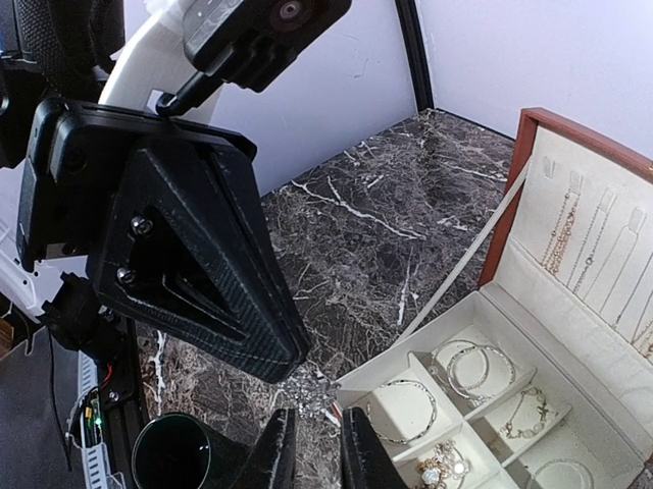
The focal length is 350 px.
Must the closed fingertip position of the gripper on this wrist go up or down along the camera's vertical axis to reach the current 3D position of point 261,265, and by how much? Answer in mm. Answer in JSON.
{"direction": "up", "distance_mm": 46}

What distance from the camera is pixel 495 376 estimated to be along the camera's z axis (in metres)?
0.29

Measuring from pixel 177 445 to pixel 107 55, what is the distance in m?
0.33

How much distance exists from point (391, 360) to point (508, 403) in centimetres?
12.2

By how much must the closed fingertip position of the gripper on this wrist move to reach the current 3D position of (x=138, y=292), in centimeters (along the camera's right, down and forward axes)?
(-6.3, -3.5, 1.7)

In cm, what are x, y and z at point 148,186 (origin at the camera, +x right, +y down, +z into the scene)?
(-4.9, -1.7, 9.4)

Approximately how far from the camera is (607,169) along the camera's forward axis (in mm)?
167

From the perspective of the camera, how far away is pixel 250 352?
0.318 ft

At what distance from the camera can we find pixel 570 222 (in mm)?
208

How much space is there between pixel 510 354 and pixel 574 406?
8.6 centimetres

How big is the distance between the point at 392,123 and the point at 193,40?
719 millimetres

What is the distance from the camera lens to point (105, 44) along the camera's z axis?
122 mm

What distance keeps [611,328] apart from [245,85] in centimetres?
27.7

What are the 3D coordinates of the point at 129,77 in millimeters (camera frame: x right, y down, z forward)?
(-65, -58, 100)

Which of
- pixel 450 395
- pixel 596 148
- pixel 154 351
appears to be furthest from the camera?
pixel 154 351

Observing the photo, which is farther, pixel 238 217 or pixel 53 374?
pixel 53 374

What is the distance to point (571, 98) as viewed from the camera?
400 mm

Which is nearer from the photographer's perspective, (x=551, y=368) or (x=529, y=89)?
(x=551, y=368)

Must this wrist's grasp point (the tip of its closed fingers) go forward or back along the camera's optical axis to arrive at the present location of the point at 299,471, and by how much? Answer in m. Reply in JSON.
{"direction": "back", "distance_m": 0.030}

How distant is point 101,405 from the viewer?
0.39m

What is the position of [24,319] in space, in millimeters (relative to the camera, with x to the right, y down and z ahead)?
(-607, 155, 540)

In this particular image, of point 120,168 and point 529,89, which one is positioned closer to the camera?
point 120,168

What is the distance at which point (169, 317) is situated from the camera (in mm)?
106

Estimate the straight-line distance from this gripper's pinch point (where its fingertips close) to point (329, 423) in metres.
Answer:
0.25

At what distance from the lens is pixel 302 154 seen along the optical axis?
0.68 m

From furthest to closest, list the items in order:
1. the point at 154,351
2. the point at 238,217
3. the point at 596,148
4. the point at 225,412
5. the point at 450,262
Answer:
the point at 154,351
the point at 450,262
the point at 225,412
the point at 596,148
the point at 238,217

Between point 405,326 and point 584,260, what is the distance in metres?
0.20
